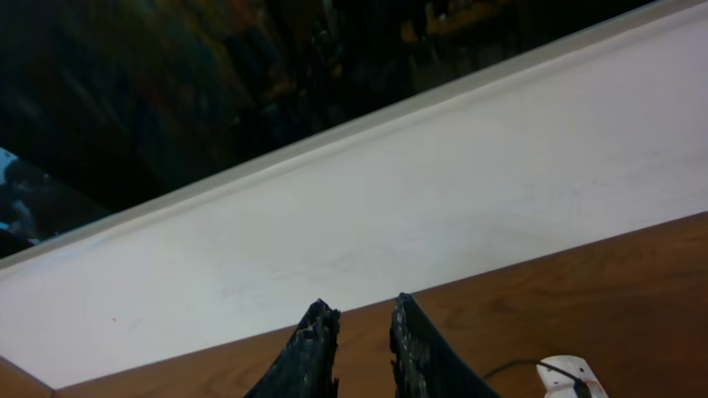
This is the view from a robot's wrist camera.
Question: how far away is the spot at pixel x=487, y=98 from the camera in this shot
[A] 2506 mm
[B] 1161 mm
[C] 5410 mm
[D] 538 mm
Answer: D

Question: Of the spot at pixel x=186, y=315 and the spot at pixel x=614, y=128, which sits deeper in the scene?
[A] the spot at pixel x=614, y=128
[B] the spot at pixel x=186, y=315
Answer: B

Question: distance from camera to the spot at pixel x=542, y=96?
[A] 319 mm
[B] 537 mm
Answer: B

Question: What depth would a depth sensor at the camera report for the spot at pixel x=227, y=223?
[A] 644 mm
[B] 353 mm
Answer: A

